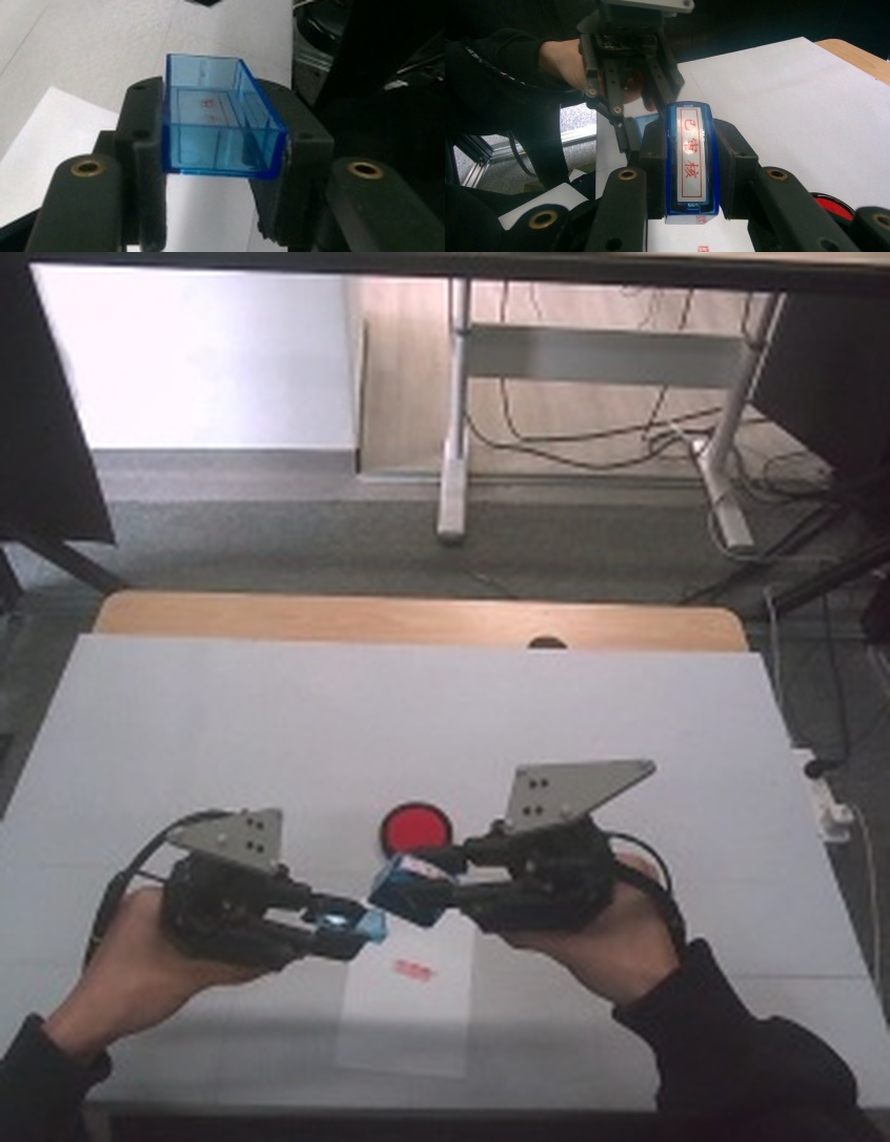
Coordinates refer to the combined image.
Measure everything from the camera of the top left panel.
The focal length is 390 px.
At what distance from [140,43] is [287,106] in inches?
8.19

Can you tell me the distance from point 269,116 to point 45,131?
16.9 centimetres

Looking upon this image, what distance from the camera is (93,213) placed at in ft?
0.21

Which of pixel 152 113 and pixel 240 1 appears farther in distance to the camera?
pixel 240 1

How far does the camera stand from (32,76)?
240mm

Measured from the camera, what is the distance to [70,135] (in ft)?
0.74

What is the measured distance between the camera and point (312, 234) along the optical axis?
94 mm

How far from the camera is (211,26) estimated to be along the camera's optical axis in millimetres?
334

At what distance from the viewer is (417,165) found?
328mm

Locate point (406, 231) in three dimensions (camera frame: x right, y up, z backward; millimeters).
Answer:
(30, -17, -65)

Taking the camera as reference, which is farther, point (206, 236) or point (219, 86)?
point (206, 236)

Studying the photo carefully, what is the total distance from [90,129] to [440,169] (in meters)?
0.27

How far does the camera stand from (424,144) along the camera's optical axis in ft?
1.10

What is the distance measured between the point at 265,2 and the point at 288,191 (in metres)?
0.32

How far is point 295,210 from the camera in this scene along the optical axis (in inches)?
3.65

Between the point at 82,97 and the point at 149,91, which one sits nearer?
the point at 149,91

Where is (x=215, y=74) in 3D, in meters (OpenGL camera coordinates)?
(-0.003, 0.017, -0.133)
